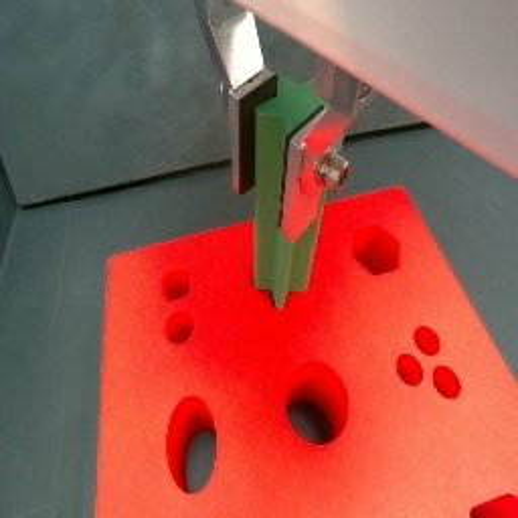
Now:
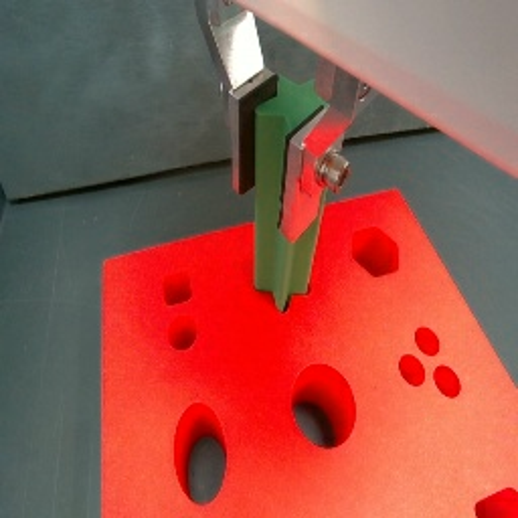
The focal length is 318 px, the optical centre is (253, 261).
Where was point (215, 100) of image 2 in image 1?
[215, 102]
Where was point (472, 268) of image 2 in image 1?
[477, 262]
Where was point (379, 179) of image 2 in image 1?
[381, 175]
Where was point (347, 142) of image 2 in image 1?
[348, 139]
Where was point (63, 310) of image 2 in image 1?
[67, 309]
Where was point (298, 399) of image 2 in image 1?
[293, 396]
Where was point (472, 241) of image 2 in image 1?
[477, 235]
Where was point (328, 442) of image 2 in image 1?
[322, 440]
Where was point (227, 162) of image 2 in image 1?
[227, 163]
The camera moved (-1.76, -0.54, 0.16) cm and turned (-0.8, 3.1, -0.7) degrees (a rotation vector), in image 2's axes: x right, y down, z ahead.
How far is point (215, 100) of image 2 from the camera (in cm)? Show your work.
In image 1: (215, 102)
Lens distortion: small, but non-square pixels can throw off triangulation
Depth ≈ 32.9 cm
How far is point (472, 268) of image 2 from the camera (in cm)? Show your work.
In image 1: (477, 262)
Lens distortion: small
Corrected for the turn = (477, 262) rotated by (0.8, -3.1, 0.7) degrees = (452, 260)
Shift in x = 452 - 472 = -20 px
Pixels from centre = 452 - 253 = 199 px
Depth = (focal length · move right - pixels from centre · move ahead) / shift = (318 · (-1.76) - 199 · 0.16) / (-20) = (-559.68 - 31.84) / (-20) = -591.52 / (-20) = 29.6 cm
